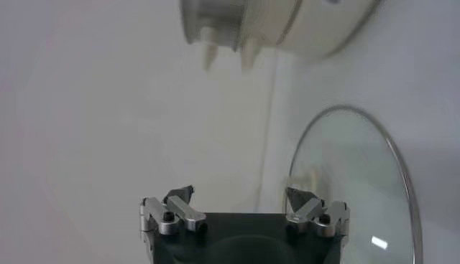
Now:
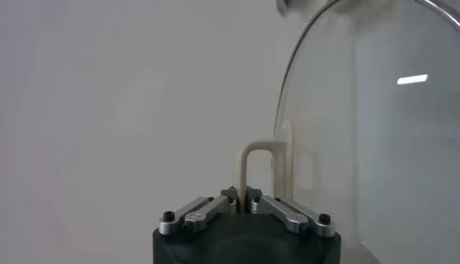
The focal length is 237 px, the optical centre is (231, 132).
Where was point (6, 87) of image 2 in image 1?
out of view
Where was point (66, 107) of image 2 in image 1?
out of view
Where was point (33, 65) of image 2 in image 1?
out of view
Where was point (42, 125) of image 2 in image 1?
out of view
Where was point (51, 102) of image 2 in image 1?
out of view
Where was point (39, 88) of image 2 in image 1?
out of view
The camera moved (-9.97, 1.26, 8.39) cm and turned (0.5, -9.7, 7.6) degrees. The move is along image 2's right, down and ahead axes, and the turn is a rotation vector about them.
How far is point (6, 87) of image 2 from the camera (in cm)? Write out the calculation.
Same point in image 1: out of view, so can't triangulate
Estimated depth ≈ 58.6 cm
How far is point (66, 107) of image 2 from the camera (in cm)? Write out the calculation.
Same point in image 1: out of view, so can't triangulate
Estimated depth ≈ 55.5 cm
